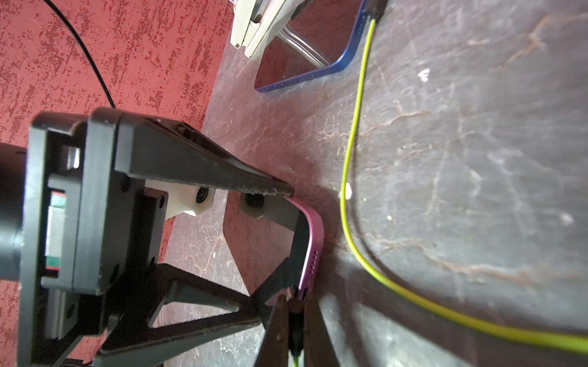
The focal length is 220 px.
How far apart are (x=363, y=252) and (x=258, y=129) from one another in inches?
6.91

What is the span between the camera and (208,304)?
146 millimetres

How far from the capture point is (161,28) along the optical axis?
1.764 feet

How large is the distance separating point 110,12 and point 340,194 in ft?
2.176

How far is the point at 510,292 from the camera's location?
0.199 ft

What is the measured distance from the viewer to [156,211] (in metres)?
0.133

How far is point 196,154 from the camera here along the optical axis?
9.3cm

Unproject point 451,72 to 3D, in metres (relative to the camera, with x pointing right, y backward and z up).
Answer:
(0.062, -0.088, 0.041)

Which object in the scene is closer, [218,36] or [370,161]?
[370,161]

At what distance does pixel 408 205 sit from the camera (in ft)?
0.291

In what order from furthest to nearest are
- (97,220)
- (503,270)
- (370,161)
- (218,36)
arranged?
(218,36) > (370,161) > (97,220) > (503,270)

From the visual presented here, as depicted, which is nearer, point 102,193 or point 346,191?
point 102,193

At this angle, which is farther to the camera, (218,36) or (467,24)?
(218,36)

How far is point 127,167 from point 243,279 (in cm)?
12.3

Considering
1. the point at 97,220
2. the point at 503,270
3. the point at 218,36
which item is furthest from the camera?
the point at 218,36

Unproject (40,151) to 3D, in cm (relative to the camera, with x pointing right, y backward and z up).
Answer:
(-9.0, -7.8, 1.0)

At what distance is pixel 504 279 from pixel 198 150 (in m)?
0.110

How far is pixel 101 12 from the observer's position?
474mm

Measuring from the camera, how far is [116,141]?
3.17 inches

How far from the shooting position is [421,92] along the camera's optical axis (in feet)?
0.317

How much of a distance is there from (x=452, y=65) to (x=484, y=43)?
0.011 meters

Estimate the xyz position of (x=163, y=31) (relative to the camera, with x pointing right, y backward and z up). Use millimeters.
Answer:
(-319, -540, 346)

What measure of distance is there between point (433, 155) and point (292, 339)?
0.084m
